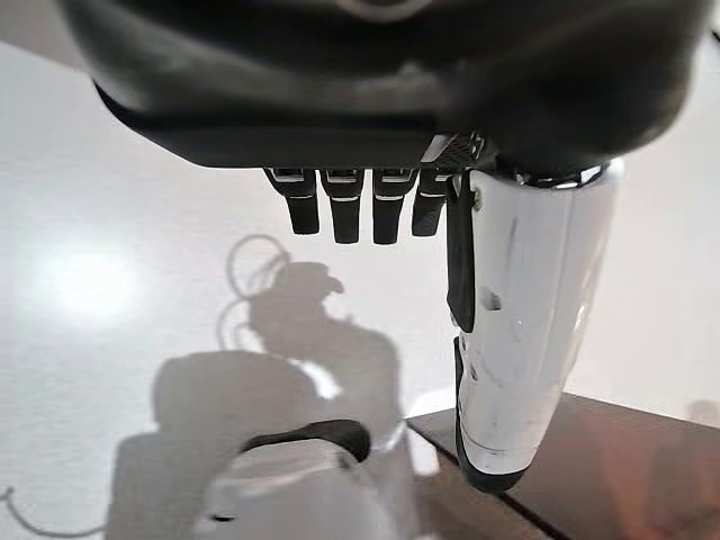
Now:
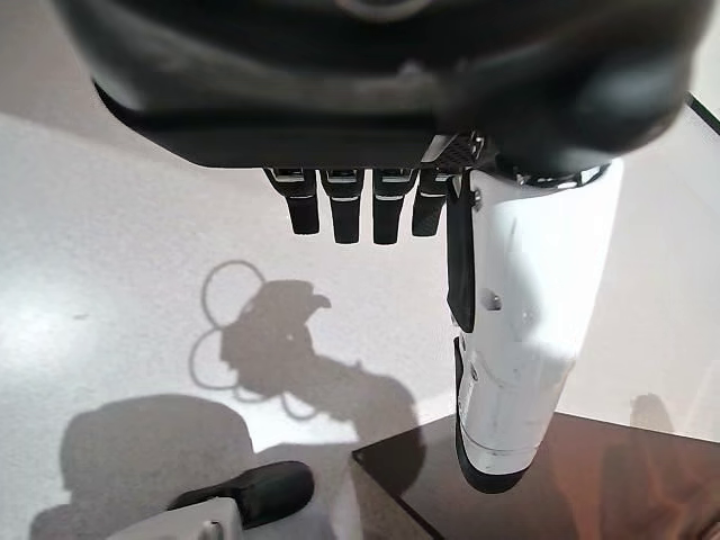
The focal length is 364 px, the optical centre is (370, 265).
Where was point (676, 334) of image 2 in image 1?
out of view
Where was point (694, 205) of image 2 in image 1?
out of view
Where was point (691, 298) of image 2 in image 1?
out of view
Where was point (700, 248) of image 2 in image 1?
out of view
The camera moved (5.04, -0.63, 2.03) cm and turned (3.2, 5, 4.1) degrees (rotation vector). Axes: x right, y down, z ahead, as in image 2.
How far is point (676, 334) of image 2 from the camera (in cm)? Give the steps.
Match in image 1: out of view, so can't triangulate
Depth ~ 82.6 cm
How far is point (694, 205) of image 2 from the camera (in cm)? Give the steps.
Match in image 1: out of view, so can't triangulate
Depth ~ 98.5 cm
